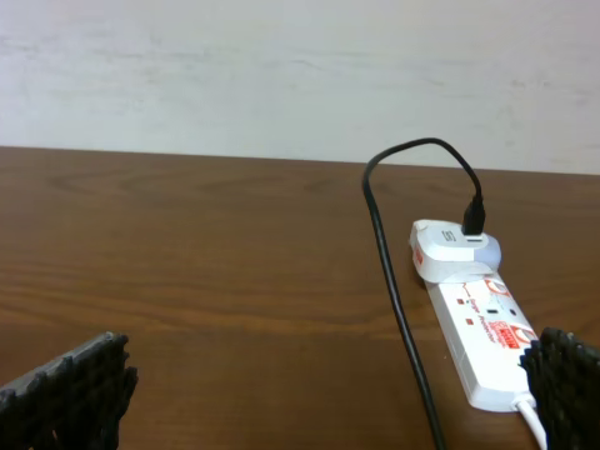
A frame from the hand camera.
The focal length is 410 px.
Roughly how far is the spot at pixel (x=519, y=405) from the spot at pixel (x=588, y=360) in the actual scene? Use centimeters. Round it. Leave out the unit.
22
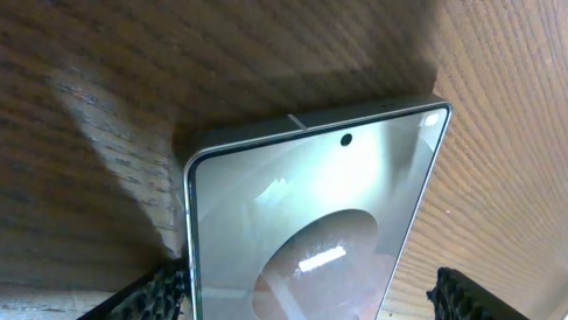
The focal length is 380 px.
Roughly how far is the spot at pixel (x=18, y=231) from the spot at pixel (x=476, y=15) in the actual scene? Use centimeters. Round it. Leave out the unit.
13
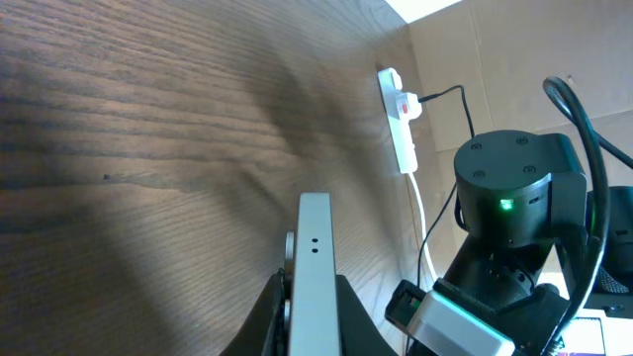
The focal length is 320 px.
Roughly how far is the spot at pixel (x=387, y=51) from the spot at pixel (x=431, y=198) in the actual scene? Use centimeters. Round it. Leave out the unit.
39
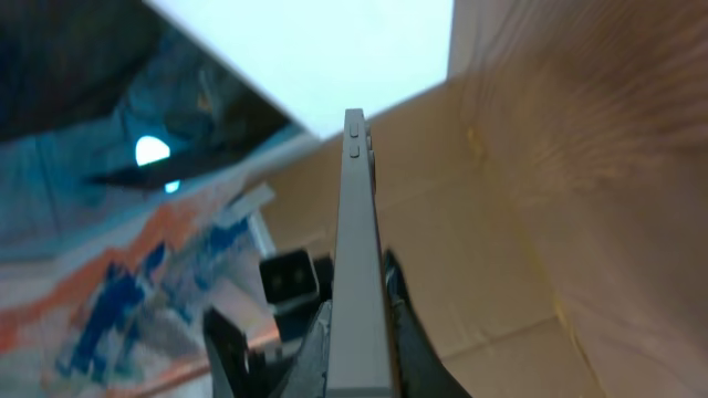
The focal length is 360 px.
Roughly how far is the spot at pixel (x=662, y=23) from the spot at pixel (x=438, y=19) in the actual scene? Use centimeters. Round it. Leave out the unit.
45
